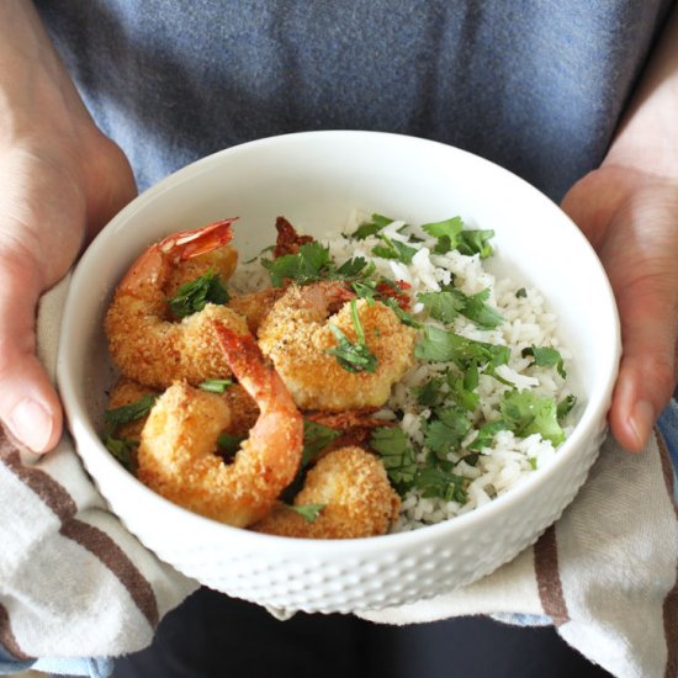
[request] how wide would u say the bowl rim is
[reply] About 148 mm across.
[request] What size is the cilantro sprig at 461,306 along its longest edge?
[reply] 28 mm or so.
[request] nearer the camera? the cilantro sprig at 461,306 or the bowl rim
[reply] Pretty sure it's the bowl rim.
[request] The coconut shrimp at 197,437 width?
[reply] Just about 44 mm.
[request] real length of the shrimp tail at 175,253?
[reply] Roughly 42 mm at its longest.
